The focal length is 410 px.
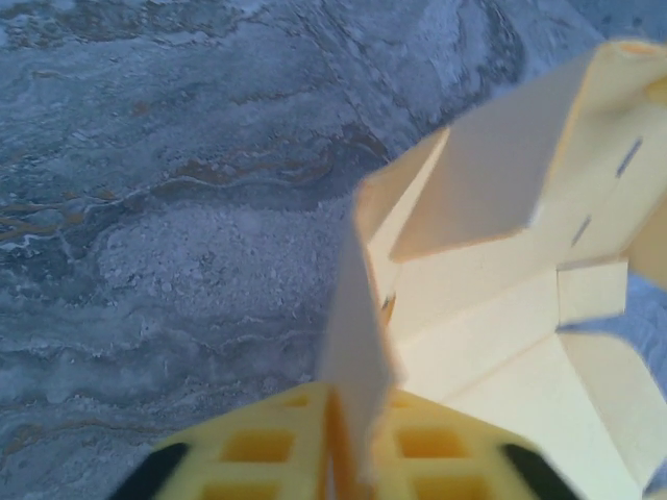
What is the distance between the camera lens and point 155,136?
189 millimetres

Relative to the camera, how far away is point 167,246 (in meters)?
0.172

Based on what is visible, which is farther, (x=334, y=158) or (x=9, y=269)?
(x=334, y=158)

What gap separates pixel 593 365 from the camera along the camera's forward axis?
0.246 m

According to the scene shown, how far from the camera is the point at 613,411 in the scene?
0.779 ft

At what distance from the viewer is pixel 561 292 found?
24.6 cm

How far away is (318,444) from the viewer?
0.064 m

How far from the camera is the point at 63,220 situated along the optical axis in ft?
0.521

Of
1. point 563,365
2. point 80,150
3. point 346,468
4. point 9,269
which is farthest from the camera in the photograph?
point 563,365

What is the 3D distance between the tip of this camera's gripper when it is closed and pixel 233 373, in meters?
0.085

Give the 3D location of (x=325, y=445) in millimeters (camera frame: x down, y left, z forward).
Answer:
(31, 2, 64)

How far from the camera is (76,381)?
141 mm

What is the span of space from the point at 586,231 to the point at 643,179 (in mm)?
37

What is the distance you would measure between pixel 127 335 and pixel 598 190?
0.218m

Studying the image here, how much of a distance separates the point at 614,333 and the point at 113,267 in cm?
30.5

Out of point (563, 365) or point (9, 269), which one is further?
point (563, 365)

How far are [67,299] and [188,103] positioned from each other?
109 mm

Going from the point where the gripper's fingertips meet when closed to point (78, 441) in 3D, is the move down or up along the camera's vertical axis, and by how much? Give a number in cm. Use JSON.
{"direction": "down", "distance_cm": 2.9}

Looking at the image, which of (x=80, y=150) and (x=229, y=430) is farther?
(x=80, y=150)

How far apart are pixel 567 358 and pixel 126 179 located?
0.255 metres

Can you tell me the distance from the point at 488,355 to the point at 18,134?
23.9 cm

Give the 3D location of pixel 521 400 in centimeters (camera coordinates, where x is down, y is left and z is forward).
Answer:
(8.0, -9.8, 21.7)

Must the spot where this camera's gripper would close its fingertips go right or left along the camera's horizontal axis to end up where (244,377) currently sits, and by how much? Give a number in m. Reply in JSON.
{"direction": "left", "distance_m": 0.040}

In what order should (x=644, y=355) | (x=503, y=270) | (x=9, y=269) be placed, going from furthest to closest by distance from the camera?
(x=644, y=355) > (x=503, y=270) > (x=9, y=269)

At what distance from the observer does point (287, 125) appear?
224 millimetres

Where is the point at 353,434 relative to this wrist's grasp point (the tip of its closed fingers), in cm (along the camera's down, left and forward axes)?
(-0.4, -0.1, -2.3)

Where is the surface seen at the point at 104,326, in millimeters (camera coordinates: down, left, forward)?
(28, 87, 151)
